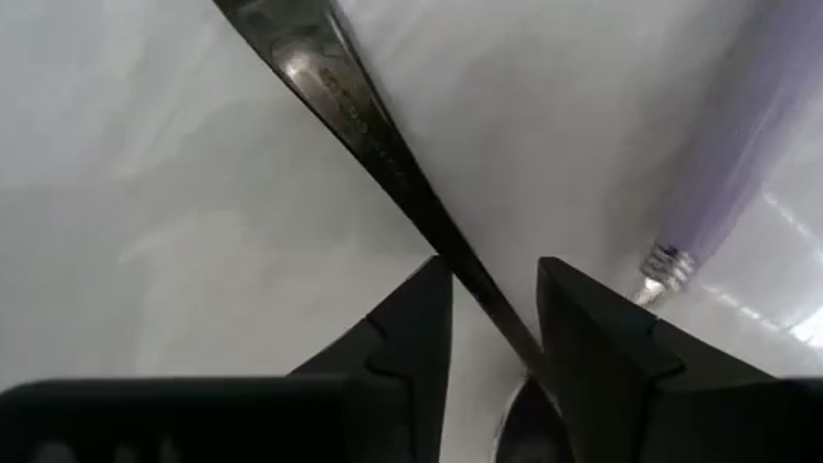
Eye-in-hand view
The Euclidean distance from the gripper fingertips to the silver spoon near 344,95 is 5 cm.
The Euclidean distance from the gripper fingertips to the lilac handle near 757,112 is 9 cm.
